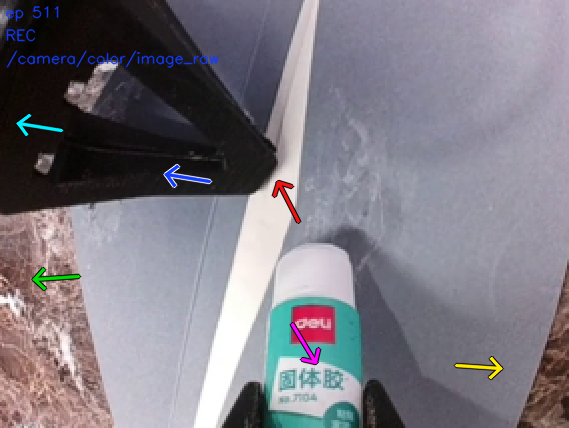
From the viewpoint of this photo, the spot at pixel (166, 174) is 4.4 inches away.
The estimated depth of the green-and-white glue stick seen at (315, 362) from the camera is 3.4 inches.
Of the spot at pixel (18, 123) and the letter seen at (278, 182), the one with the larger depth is the letter seen at (278, 182).
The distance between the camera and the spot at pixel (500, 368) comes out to 4.2 inches.
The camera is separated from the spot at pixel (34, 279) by 6.8 inches.
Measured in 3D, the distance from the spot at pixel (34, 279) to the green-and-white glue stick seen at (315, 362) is 5.8 inches.
